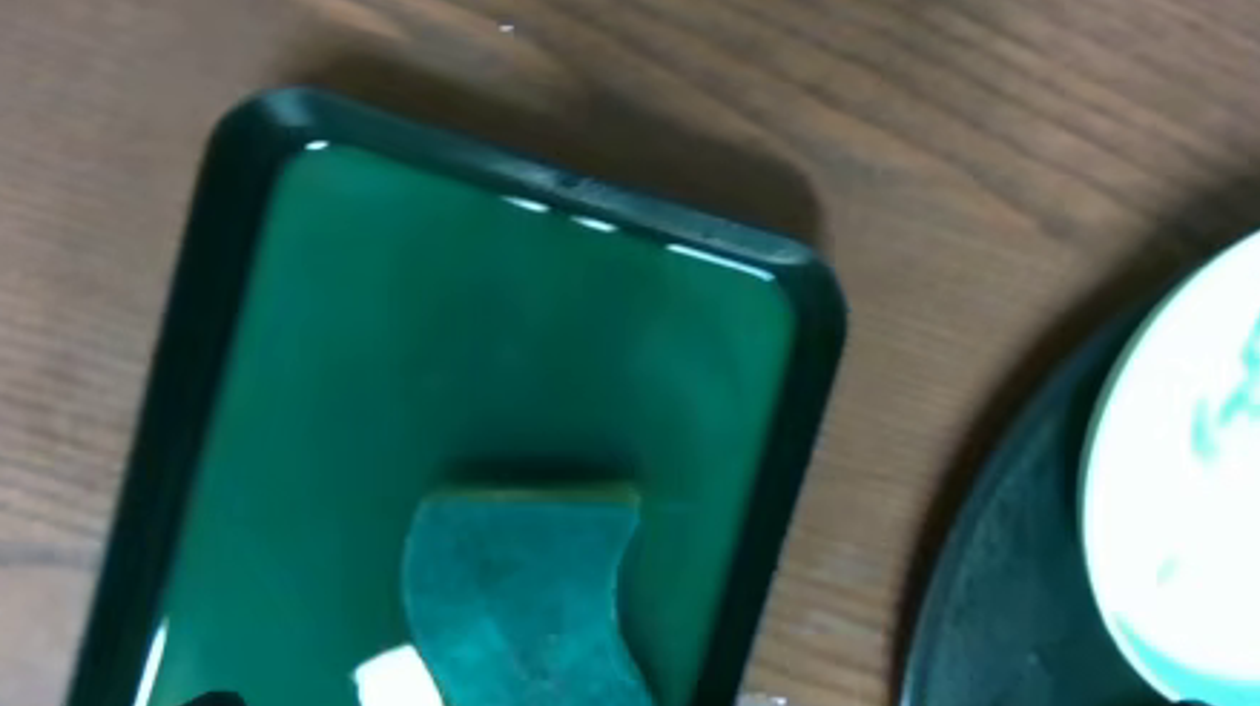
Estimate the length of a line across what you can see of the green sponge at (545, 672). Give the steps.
Physical span: about 6.0 cm
Edge pixels: (440, 686), (633, 662)
Span in pixels = sqrt((633 - 440)^2 + (686 - 662)^2) = 194 px
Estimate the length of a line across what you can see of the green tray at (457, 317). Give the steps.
Physical span: about 19.4 cm
Edge pixels: (130, 464), (746, 646)
Span in pixels = sqrt((746 - 130)^2 + (646 - 464)^2) = 642 px
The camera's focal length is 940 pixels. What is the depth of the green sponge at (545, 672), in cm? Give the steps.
Distance = focal length * physical span / span in pixels = 940 * 6.0 / 194 = 29.1 cm
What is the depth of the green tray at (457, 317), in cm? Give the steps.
Distance = focal length * physical span / span in pixels = 940 * 19.4 / 642 = 28.4 cm
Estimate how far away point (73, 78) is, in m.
0.28
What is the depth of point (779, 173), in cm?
31.7
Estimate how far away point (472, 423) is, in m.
0.30
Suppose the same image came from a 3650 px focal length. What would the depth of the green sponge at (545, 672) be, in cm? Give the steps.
Distance = focal length * physical span / span in pixels = 3650 * 6.0 / 194 = 112.9 cm
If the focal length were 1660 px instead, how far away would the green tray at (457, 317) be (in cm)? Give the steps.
Distance = focal length * physical span / span in pixels = 1660 * 19.4 / 642 = 50.2 cm
